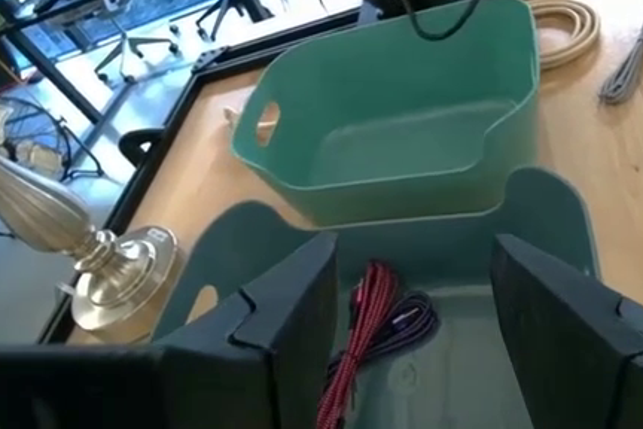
the teal bin at column 402, row 137 depth from viewpoint - 552 mm
